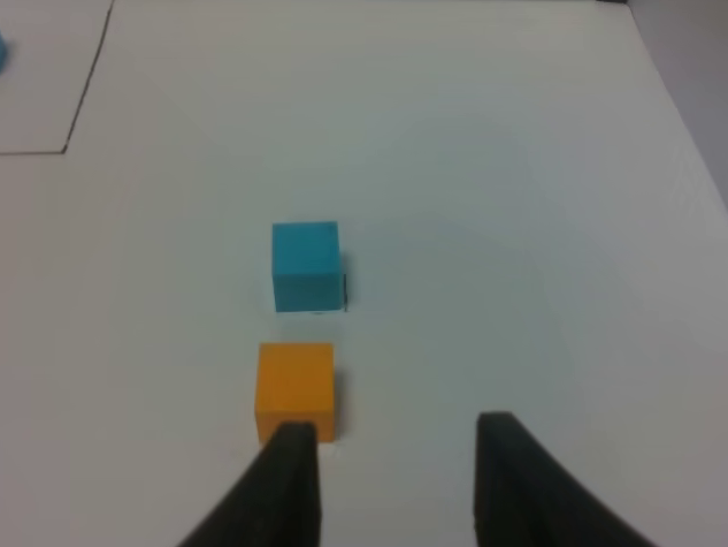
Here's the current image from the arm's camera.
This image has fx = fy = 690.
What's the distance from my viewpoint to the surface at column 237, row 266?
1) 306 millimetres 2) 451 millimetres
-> 2)
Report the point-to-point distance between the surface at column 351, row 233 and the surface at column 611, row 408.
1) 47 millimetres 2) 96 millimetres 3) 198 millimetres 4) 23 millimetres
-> 3)
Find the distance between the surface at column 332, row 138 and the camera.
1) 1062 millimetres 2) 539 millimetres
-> 2)
